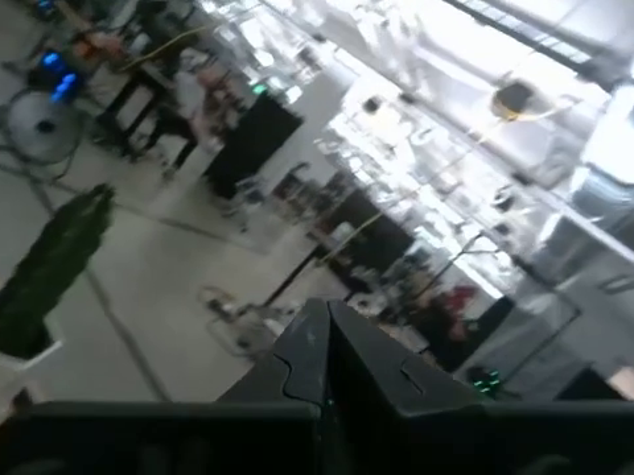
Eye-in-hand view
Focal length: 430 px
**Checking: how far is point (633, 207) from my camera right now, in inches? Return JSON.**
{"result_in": 144.3}

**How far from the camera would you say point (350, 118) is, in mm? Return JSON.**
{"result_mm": 4719}

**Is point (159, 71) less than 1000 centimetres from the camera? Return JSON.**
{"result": true}

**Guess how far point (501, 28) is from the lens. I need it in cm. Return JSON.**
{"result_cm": 334.6}

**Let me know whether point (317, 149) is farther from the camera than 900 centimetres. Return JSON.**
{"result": false}

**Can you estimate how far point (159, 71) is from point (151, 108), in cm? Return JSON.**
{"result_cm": 39.7}

